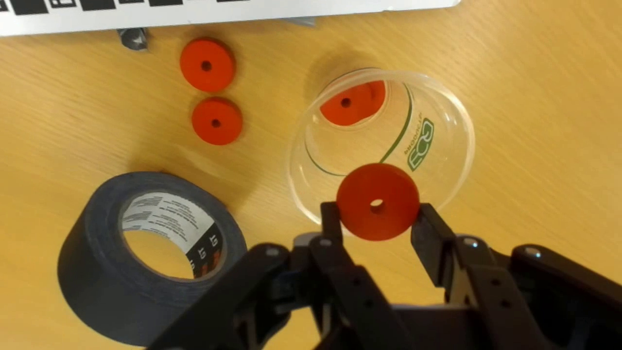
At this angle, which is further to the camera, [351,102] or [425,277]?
[425,277]

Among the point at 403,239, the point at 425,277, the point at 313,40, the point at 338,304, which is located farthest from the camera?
the point at 425,277

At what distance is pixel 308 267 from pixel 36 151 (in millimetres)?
279

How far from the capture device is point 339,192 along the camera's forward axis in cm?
17.0

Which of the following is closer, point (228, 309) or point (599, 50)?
point (228, 309)

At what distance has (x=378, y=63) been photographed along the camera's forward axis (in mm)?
258

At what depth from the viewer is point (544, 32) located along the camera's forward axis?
25.3 cm

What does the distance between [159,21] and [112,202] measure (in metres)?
0.121

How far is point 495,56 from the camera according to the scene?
0.853 feet

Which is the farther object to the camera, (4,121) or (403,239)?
(403,239)

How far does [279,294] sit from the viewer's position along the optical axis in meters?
0.115

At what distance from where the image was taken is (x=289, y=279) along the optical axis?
0.378 feet

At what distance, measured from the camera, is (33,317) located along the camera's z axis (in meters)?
0.396

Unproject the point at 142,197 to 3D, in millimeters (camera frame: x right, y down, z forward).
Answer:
(-125, 15, 262)

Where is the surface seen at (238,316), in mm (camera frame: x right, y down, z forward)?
(-19, 35, 91)

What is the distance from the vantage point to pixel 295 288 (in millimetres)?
117

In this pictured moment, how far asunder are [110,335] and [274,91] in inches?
7.66

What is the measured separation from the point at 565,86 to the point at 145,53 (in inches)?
12.31

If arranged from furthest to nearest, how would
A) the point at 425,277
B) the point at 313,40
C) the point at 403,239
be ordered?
the point at 425,277
the point at 403,239
the point at 313,40

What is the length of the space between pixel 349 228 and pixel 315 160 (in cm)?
13.5

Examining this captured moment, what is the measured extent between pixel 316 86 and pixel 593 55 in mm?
205

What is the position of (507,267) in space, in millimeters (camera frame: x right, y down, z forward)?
(66, 31, 120)

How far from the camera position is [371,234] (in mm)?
172
